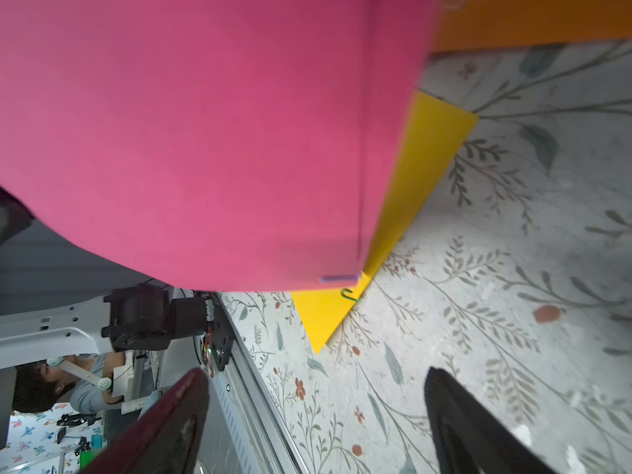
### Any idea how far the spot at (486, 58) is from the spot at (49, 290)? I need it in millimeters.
~872mm

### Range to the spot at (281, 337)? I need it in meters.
~0.304m

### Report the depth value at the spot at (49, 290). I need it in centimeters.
~61.6cm

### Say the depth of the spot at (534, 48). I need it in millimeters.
~133mm

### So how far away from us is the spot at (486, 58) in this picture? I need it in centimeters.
~15.0cm

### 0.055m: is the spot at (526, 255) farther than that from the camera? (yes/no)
Yes

